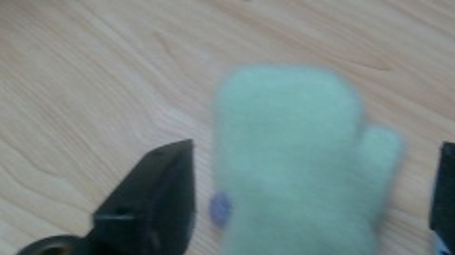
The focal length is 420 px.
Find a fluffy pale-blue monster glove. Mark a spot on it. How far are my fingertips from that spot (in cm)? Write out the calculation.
Where the fingertips would meet: at (306, 176), depth ≈ 11.2 cm
Fluffy pale-blue monster glove: at (305, 162), depth ≈ 17.5 cm
Ahead = object depth − fingertip depth = 17.5 − 11.2 = 6.3 cm
Right of the fingertips ≈ 0.5 cm
Down from the fingertips ≈ -0.2 cm
Distance = √(ahead² + right² + down²) = √(6.3² + 0.5² + (-0.2)²) = 6.3 cm
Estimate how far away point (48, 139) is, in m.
0.202
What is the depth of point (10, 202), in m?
0.184
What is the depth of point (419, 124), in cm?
21.3
